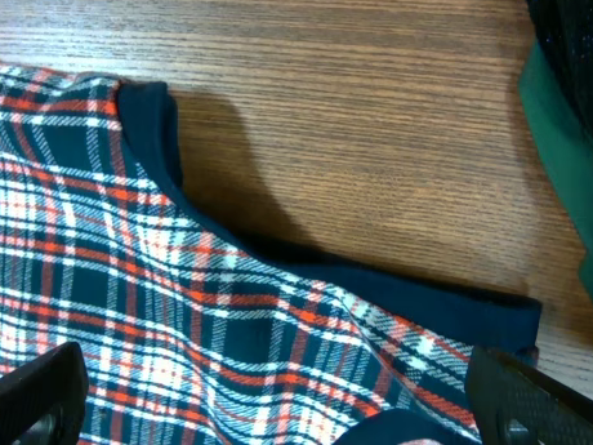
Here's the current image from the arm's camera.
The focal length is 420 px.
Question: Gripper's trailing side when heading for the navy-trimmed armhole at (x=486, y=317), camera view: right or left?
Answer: Left

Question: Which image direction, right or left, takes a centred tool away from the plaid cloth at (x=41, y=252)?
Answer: Right

